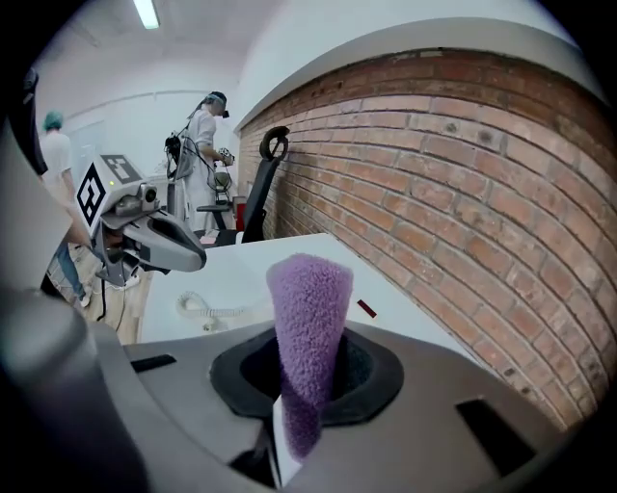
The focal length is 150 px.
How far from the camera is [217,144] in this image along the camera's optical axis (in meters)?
2.04

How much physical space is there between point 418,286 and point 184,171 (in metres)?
1.49

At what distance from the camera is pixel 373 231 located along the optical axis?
0.44 meters

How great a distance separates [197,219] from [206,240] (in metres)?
0.36

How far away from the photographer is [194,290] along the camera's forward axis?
0.26 m

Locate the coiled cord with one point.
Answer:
[207,310]

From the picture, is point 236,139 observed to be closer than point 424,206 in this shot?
No

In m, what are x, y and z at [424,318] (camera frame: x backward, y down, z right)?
(-0.306, 0.196, 0.307)

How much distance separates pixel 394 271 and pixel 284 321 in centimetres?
43.2

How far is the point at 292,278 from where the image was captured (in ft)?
0.22

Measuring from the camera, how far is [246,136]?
171.6 cm

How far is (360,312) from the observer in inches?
8.89

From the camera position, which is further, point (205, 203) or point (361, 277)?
point (205, 203)

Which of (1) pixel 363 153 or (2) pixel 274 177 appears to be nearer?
(1) pixel 363 153

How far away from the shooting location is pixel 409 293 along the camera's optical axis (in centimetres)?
36.4

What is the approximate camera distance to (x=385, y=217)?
0.40 m

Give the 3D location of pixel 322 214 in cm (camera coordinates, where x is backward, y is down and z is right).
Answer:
(-64.0, -13.9, 5.7)

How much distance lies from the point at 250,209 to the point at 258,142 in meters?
1.06
